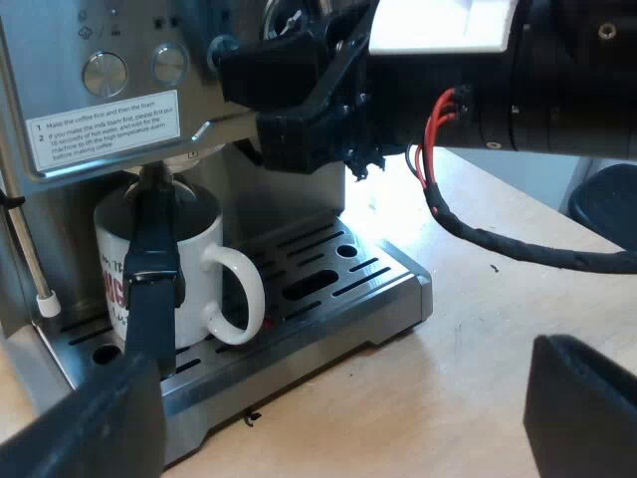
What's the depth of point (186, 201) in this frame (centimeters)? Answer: 40.0
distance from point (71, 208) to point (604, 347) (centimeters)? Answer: 46.6
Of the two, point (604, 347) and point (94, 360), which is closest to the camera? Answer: point (94, 360)
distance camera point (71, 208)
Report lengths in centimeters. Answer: 40.0
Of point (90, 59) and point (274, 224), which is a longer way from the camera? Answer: point (274, 224)
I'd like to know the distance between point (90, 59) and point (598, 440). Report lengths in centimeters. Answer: 23.7
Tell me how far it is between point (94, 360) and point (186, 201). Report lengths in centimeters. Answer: 12.6
